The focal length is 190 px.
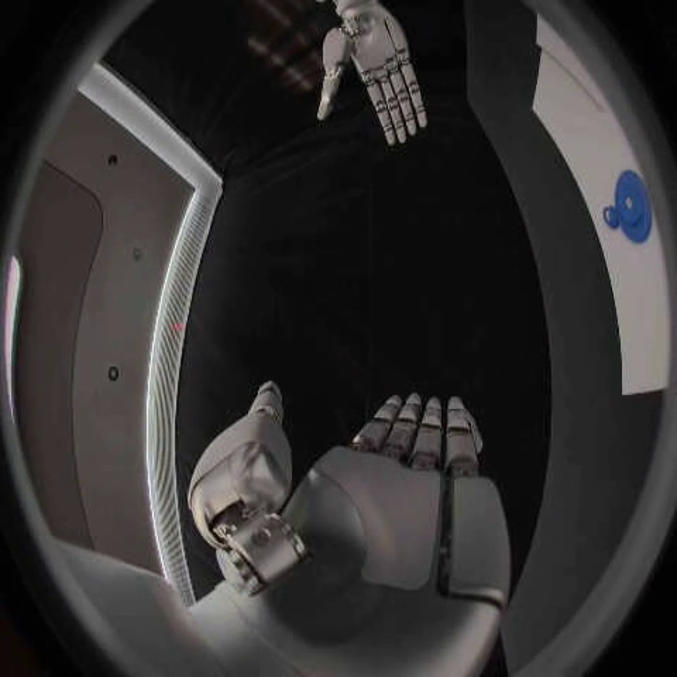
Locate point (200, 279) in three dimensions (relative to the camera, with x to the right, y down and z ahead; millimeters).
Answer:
(-944, -319, 1076)

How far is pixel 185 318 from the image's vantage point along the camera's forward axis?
3.261 feet

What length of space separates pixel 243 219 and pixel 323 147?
596mm

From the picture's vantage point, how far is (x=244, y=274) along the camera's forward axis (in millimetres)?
905

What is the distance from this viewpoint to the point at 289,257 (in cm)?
79.0

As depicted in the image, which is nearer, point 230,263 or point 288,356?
point 288,356

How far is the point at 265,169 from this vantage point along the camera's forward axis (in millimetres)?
1065

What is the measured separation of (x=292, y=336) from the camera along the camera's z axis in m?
0.664

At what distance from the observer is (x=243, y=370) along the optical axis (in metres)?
0.736

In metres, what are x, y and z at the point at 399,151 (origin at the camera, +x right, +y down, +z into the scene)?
(0.231, -0.591, 0.603)

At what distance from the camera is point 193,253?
3.742 feet

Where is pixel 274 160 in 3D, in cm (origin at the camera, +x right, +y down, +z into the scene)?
(-45.7, -98.1, 105.9)

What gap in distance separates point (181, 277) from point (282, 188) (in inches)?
37.31

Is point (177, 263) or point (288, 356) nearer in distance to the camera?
point (288, 356)

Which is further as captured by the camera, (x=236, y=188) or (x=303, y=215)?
(x=236, y=188)

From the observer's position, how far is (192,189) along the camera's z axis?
3.784 ft

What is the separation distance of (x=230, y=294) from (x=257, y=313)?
0.273 meters

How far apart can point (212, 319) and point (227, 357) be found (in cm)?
28.2

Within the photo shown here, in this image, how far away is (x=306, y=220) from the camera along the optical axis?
0.814 metres

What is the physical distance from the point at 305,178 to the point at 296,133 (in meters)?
0.519

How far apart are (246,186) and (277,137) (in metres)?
0.430
